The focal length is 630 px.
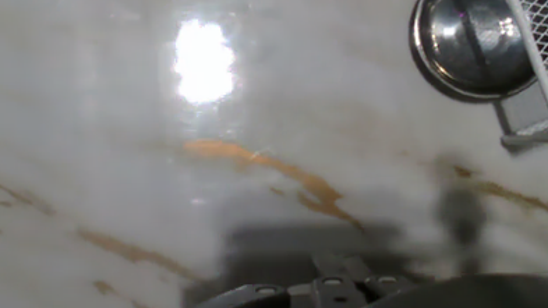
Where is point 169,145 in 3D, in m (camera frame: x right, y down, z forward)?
(-0.058, -0.005, 0.347)

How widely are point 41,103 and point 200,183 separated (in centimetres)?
9.8

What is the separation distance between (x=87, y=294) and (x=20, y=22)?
155mm

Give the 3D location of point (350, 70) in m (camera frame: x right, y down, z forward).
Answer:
(0.043, -0.047, 0.354)

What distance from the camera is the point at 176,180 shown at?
0.348 metres

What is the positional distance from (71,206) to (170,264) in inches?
2.48

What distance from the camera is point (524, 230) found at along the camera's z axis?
0.366 metres

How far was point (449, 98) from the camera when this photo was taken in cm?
35.9

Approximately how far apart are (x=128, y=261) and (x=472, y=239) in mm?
191

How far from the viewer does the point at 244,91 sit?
1.147 feet

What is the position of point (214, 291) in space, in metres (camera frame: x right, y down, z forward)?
(-0.033, 0.076, 0.351)

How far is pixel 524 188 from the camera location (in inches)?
14.36

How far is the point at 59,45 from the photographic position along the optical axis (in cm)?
34.1

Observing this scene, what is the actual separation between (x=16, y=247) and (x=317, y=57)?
0.644 feet

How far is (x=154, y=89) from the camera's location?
34.6cm

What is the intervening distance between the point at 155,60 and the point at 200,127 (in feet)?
0.147

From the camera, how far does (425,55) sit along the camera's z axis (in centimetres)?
35.2

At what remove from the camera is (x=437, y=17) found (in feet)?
1.167
